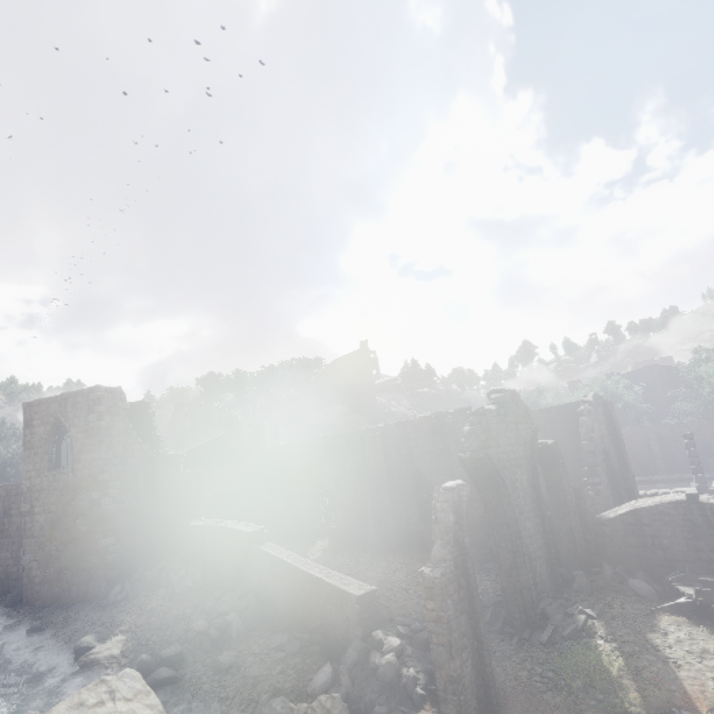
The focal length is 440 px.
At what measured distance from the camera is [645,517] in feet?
57.0

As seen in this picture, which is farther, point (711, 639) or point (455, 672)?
point (711, 639)

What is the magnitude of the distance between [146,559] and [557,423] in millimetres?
26632

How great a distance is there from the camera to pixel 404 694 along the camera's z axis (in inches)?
452

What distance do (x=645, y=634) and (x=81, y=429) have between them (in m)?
26.3

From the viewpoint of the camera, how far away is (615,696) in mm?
10281

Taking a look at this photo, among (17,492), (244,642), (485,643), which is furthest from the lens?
(17,492)

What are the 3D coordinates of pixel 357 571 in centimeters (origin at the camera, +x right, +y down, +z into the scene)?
(-2, 1028, 2009)

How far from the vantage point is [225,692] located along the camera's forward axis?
42.5 feet

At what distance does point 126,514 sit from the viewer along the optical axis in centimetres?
2321

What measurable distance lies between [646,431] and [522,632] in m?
36.7

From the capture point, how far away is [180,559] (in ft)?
73.2

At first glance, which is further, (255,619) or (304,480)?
(304,480)

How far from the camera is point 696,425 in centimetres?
4024

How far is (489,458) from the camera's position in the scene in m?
13.6

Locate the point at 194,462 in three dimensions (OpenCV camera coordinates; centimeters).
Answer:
(-1270, 839, 3260)

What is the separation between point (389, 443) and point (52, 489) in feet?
63.1

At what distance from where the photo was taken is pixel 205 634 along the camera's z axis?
15.9 meters

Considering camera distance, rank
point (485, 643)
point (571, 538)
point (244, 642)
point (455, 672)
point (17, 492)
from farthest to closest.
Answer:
point (17, 492)
point (571, 538)
point (244, 642)
point (485, 643)
point (455, 672)

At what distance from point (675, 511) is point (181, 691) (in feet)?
61.4

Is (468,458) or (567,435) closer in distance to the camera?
(468,458)

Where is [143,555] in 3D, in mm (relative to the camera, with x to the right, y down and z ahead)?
(-12333, 11567, 23729)

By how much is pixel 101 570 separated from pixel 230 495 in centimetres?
957
